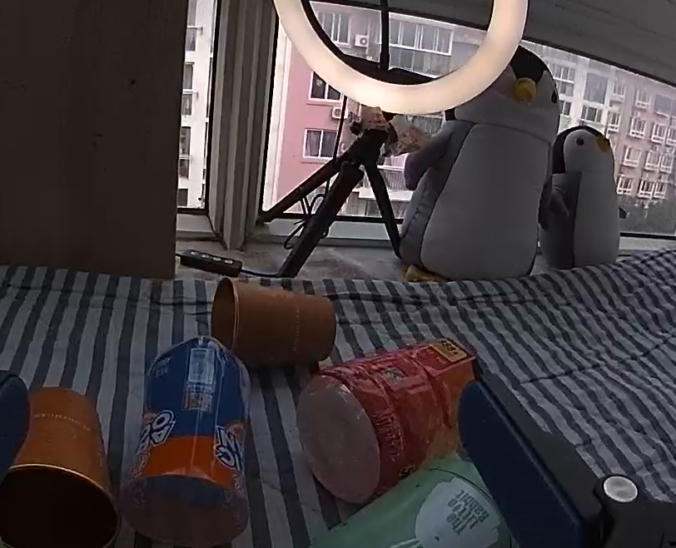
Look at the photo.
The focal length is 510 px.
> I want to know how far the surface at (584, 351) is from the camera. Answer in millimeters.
The camera is 496 mm from the surface at (584, 351).
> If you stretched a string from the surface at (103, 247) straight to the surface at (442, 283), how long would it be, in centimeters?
It comes to 37.0 cm.
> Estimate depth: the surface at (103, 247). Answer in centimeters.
49.6 cm from the camera.
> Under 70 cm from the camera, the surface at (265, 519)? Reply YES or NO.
YES
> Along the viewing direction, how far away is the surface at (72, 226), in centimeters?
Roughly 48.0 cm.
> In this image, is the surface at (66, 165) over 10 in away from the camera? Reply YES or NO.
YES
